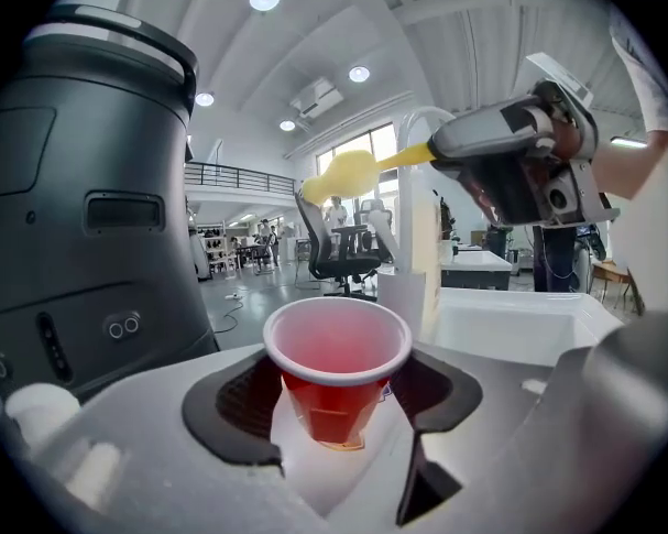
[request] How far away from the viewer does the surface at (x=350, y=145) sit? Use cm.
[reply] 466.4 cm
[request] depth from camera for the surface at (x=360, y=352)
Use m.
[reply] 0.112 m
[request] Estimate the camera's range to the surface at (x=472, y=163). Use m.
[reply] 0.092 m
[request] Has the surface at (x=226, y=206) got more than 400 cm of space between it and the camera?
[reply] Yes
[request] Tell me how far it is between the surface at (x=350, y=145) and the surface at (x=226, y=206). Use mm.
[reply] 4588 mm
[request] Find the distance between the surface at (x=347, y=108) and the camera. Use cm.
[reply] 376.0 cm
